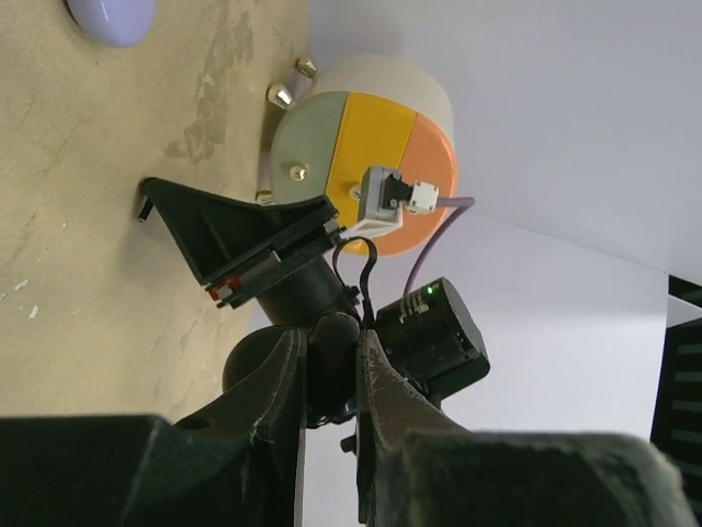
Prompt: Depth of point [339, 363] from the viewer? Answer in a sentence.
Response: The camera is 142mm from point [339, 363].

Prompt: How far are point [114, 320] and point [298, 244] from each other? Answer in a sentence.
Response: It comes to 153mm.

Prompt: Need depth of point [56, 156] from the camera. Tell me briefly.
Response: About 204mm from the camera.

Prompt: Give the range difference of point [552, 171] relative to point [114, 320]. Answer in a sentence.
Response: Point [552, 171] sits 493mm further back.

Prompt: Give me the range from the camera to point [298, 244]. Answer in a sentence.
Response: It's roughly 278mm from the lens.

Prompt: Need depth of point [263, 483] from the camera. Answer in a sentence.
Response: Point [263, 483] sits about 62mm away.

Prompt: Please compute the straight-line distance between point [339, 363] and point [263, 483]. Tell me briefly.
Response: roughly 81mm

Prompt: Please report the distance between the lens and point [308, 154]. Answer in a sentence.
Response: I'd say 524mm.

